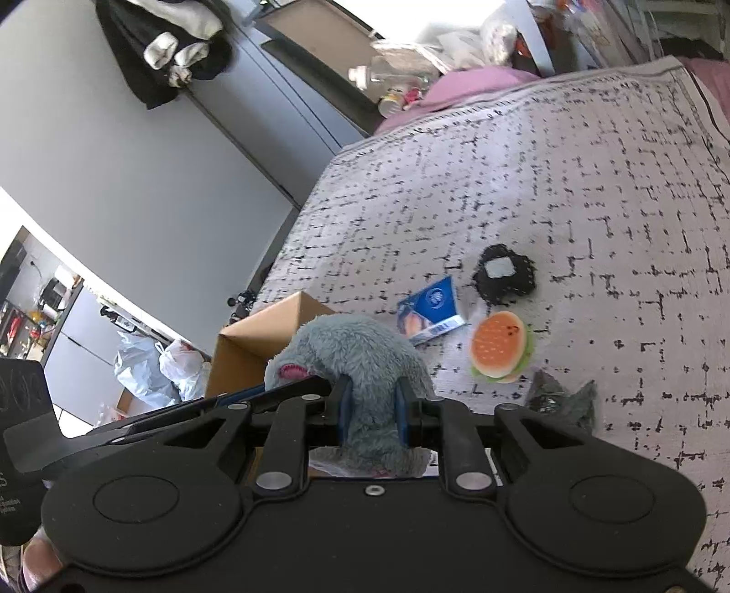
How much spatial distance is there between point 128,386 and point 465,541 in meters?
1.769

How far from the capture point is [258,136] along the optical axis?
145.2 cm

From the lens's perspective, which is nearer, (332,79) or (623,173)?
(623,173)

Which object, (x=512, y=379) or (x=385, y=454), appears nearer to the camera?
(x=385, y=454)

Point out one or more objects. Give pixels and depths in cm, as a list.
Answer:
- box (256, 347): 42.1 cm
- blue packet (429, 315): 32.1 cm
- burger plush (500, 349): 24.4 cm

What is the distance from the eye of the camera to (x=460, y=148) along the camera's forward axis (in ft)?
1.605

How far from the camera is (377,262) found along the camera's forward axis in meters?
0.456

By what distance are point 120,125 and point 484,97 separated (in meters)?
1.429

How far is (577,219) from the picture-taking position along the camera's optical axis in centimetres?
29.2

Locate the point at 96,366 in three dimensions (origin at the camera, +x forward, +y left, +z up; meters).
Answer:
(1.811, 2.009, -0.475)

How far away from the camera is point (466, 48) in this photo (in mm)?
639

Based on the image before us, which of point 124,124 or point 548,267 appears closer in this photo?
point 548,267

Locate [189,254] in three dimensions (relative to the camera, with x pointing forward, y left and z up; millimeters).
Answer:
(1345, 823, 202)

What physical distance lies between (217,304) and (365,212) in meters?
1.172

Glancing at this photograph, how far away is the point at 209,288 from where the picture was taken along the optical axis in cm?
142.2

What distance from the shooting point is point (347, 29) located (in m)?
0.836

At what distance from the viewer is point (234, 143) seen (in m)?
1.503

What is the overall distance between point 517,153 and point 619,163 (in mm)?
148
